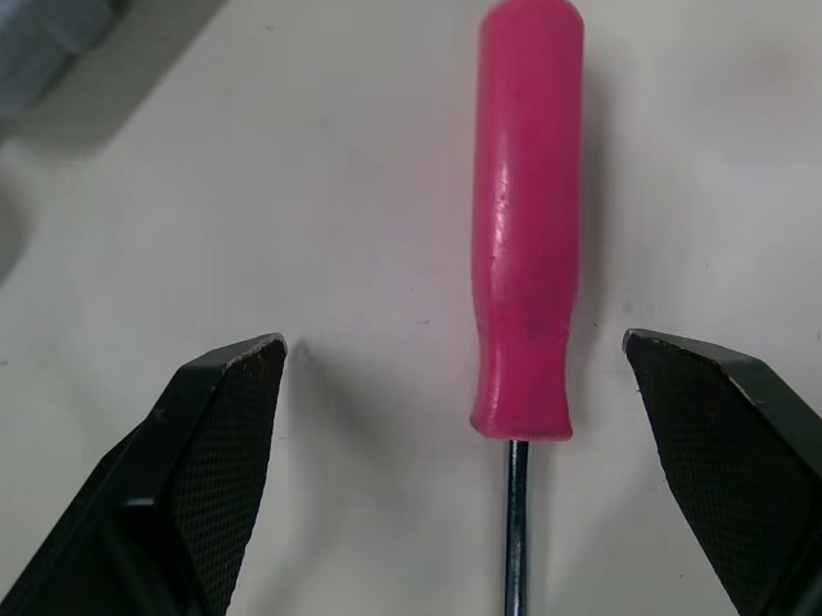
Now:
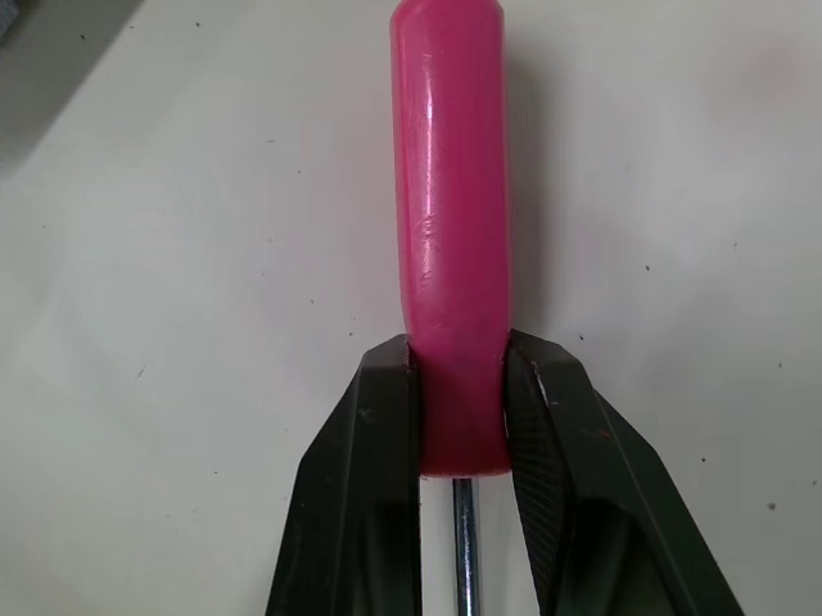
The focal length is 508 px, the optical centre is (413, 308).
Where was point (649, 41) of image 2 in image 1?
[680, 47]
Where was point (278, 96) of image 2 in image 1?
[344, 91]
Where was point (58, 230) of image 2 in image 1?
[131, 210]
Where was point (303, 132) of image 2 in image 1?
[368, 122]
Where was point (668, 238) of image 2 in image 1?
[709, 219]
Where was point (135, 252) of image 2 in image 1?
[204, 231]
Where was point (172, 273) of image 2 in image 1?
[239, 251]
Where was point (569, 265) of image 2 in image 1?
[619, 243]
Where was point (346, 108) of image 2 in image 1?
[408, 101]
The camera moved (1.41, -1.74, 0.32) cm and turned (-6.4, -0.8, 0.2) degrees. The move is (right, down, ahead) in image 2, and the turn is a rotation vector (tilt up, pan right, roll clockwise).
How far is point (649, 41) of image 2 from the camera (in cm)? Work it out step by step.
In image 1: (680, 47)
Lens distortion: small
Corrected for the turn = (680, 47) rotated by (6.4, 0.8, -0.2) degrees = (707, -33)
Shift in y = -33 - 41 = -74 px
Pixels from centre = -33 - 308 = -341 px
Depth = (focal length × move down - pixels from centre × move ahead) / shift = (508 × (-1.74) - (-341) × 0.32) / (-74) = (-883.92 - (-109.12)) / (-74) = -774.8 / (-74) = 10.5 cm
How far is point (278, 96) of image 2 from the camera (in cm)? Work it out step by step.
In image 1: (344, 91)
Lens distortion: small
Corrected for the turn = (344, 91) rotated by (6.4, 0.8, -0.2) degrees = (347, 21)
Shift in y = 21 - 96 = -75 px
Pixels from centre = 21 - 308 = -287 px
Depth = (focal length × move down - pixels from centre × move ahead) / shift = (508 × (-1.74) - (-287) × 0.32) / (-75) = (-883.92 - (-91.84)) / (-75) = -792.08 / (-75) = 10.6 cm
